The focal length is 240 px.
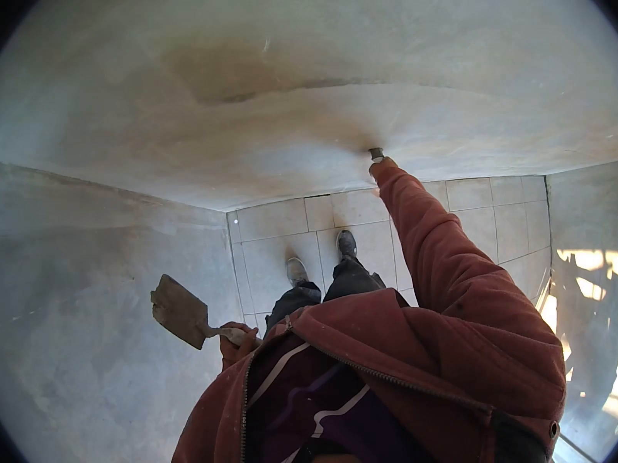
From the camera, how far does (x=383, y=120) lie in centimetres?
38.4

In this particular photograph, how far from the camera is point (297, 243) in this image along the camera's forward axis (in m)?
1.246

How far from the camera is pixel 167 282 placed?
1.081 ft

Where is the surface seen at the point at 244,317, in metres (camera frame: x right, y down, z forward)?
(-0.367, 0.483, 1.240)

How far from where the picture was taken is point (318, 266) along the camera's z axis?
1.222 metres

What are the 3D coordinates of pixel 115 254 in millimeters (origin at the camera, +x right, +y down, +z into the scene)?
(-436, 49, 399)

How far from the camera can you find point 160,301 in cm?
28.7

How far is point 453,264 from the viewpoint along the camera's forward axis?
0.655 feet

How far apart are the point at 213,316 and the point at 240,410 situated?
0.783 m

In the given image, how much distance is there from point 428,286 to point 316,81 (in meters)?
0.272

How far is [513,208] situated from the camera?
1.225 metres

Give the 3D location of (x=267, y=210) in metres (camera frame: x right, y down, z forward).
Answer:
(-0.215, -0.111, 1.233)

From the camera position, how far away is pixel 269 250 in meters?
1.243

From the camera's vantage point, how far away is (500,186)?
1.235 metres
